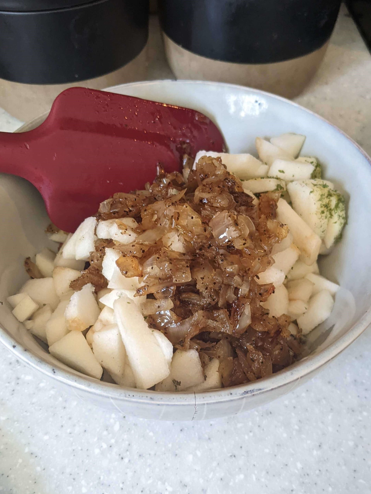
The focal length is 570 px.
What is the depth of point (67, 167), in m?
0.305
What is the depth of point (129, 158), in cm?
31.4
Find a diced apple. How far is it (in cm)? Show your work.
Location: (140, 345)
Endpoints: (121, 297), (156, 383)
Size in pixels = √((156 − 121)² + (383 − 297)²) = 93 px
Physical size ≈ 4.0 cm
Distance = focal length × physical size / size in pixels = 570 × 4.0 / 93 = 24.5 cm
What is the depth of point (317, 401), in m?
0.262
